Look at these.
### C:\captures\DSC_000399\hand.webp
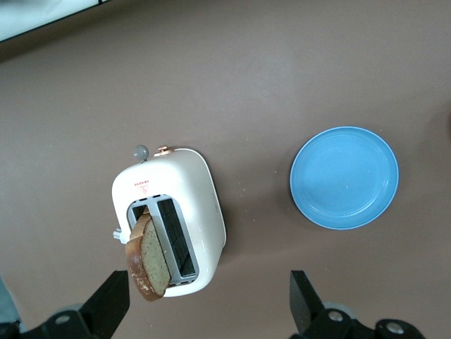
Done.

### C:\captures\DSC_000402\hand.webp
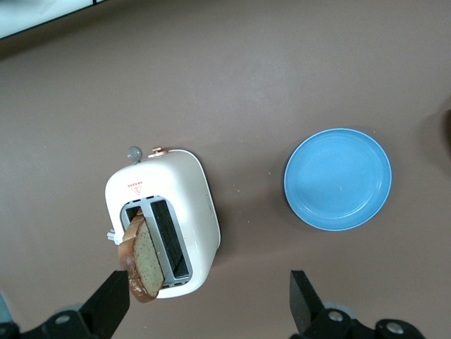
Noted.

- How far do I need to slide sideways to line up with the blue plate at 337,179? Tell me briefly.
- Something like 8.9 in right.
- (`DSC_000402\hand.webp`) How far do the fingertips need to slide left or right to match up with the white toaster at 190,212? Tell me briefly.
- About 1.9 in left, I think.
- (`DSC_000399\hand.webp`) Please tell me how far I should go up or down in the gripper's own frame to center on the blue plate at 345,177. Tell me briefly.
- 0.8 in up relative to the gripper axis.
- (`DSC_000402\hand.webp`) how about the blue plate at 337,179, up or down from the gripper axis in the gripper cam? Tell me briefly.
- Up from the camera's view.
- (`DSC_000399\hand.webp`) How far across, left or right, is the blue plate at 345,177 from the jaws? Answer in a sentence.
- It's 9.4 in right.
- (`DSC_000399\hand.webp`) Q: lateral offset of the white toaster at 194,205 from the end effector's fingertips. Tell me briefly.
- Looks like 1.6 in left.
